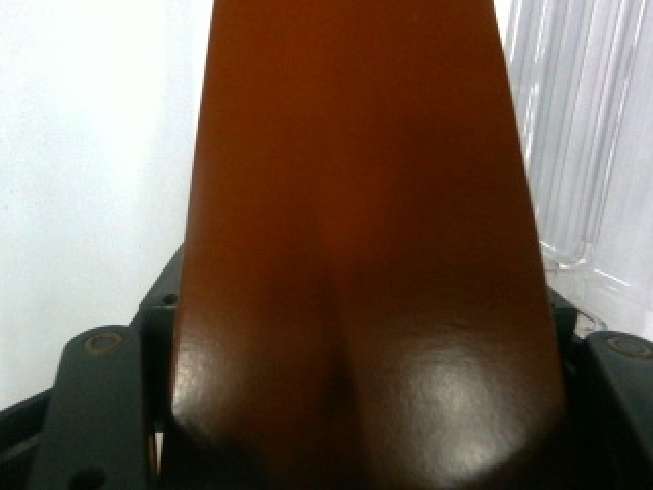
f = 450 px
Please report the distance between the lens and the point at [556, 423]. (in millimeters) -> 68
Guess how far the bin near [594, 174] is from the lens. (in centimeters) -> 20.1
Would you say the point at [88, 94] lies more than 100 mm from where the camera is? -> yes
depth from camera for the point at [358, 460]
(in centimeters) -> 6.5
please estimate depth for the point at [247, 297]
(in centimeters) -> 6.8
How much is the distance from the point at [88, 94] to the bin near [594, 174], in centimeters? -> 22.1
